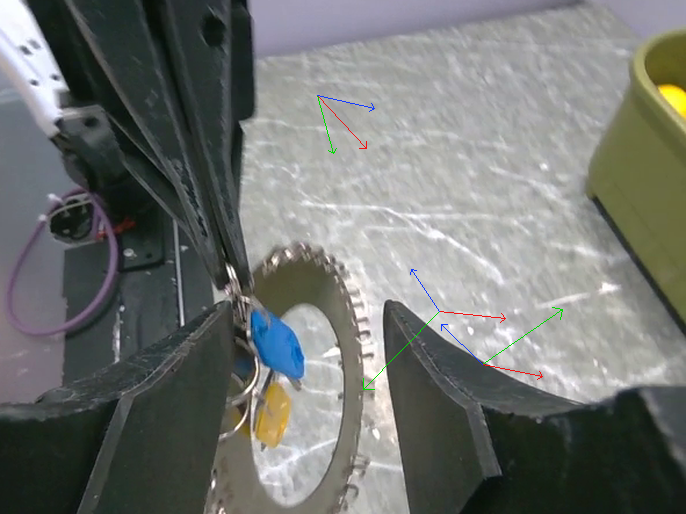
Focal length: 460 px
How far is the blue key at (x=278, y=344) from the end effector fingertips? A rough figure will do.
The gap from the gripper tips to the blue key at (x=278, y=344) is around 1 inch.
